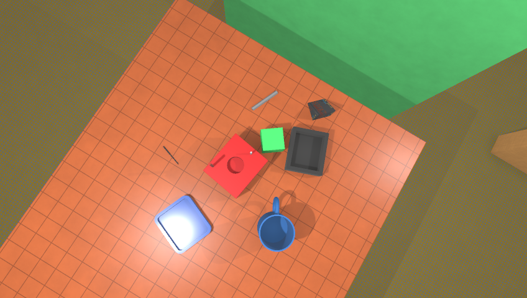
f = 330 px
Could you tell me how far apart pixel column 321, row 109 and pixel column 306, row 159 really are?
129 mm.
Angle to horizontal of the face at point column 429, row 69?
90 degrees.
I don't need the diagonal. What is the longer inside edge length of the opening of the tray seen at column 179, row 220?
94 mm.
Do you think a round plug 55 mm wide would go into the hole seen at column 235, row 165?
No.
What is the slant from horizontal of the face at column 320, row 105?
50 degrees.
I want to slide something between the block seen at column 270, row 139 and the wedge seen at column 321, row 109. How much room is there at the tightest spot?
88 mm.
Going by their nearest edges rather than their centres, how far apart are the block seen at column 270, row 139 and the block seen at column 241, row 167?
12 mm.
